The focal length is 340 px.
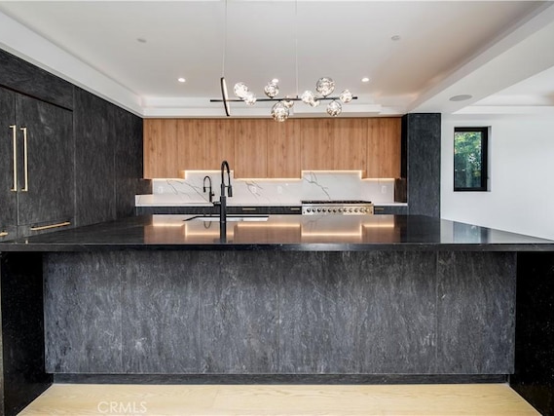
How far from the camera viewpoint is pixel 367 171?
18.5ft

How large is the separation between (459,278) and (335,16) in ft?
7.50

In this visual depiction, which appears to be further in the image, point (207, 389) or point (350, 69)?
point (350, 69)

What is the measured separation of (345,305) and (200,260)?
0.89 meters

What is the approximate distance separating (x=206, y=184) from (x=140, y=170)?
3.57 feet

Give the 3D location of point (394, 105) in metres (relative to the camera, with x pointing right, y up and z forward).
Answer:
(1.86, 1.62, 5.39)

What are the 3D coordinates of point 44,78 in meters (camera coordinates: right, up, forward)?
(-2.33, 1.30, 3.47)

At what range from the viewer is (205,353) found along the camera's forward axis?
79.7 inches

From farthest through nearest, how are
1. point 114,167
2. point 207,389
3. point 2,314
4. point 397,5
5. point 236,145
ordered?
point 236,145, point 114,167, point 397,5, point 207,389, point 2,314

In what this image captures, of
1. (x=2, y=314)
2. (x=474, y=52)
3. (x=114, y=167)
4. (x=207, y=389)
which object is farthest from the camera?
(x=114, y=167)

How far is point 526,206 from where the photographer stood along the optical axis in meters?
6.15

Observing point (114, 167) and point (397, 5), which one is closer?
point (397, 5)

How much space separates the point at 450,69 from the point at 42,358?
474 centimetres

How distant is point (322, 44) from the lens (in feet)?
11.2

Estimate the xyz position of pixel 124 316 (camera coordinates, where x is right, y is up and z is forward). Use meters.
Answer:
(-0.89, -0.63, 2.02)

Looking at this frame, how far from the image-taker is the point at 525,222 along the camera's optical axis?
616 cm

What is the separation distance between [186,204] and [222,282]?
148 inches

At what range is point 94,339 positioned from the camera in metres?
2.03

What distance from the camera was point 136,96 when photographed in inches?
209

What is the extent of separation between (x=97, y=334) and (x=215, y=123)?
4204mm

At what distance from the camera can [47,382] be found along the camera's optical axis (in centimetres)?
204

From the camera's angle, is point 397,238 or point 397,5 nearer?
point 397,238

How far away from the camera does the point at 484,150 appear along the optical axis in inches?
243
